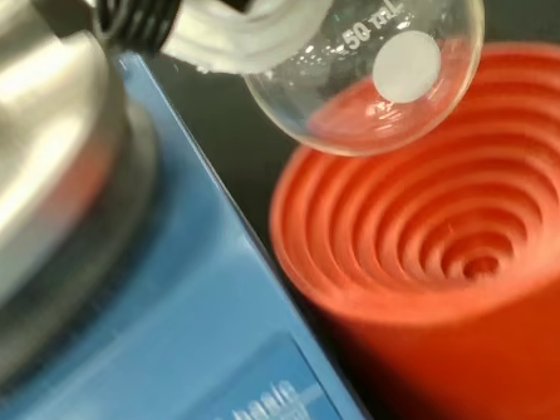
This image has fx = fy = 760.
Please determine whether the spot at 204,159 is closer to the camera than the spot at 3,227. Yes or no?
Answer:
no
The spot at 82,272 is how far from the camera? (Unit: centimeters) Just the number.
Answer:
19.0
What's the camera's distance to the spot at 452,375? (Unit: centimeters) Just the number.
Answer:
17.4
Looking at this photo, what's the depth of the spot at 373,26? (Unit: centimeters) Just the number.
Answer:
17.4
